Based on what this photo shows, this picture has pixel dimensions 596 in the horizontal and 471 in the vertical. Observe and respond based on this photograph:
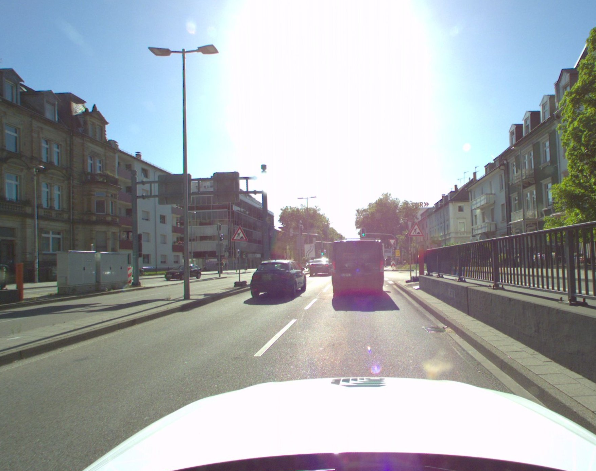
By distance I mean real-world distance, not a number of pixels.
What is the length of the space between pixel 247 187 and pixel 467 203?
160ft

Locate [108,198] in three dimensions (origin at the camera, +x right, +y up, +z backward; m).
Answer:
(-18.66, 3.63, -37.71)

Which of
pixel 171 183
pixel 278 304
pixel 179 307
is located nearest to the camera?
pixel 179 307

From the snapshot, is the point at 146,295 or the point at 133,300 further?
the point at 146,295

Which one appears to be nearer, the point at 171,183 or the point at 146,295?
the point at 146,295

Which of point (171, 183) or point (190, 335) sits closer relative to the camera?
point (190, 335)

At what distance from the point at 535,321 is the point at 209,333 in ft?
19.1

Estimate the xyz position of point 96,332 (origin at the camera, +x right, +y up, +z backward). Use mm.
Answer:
(-3838, -1892, -7163)

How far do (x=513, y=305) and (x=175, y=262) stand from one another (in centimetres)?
5366

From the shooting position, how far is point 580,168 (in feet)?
44.9

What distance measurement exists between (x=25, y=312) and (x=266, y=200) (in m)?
12.5

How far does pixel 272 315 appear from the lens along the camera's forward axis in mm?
8767

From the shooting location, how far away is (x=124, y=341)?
661cm

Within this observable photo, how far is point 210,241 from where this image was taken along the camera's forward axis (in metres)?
74.0

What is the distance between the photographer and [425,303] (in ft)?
29.3

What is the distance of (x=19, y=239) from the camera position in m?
31.0

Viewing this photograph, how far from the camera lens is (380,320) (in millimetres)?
7415

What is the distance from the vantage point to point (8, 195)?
32.7 metres

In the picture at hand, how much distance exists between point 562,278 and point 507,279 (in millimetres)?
1731

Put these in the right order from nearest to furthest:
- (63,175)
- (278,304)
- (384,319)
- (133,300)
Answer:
(384,319) < (278,304) < (133,300) < (63,175)

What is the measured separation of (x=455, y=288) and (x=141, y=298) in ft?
44.6

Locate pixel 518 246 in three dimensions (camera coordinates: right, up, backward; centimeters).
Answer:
(378, -18, -506)

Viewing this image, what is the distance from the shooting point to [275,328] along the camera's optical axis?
720 cm
